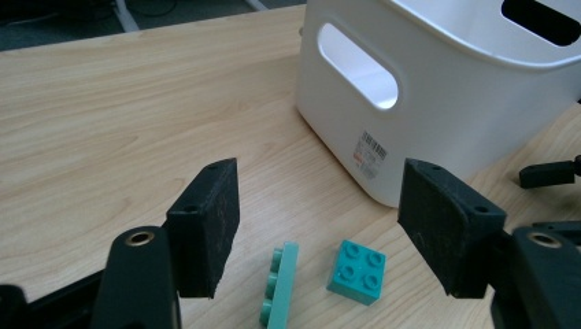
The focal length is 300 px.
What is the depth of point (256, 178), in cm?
25.5
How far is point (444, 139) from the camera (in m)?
0.175
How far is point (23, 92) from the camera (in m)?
0.279
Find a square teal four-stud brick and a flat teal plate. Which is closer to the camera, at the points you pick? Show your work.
Square teal four-stud brick: pixel (355, 269), depth ~ 19.6 cm
Flat teal plate: pixel (280, 284), depth ~ 17.3 cm
Depths: 17.3 < 19.6
Closer: flat teal plate
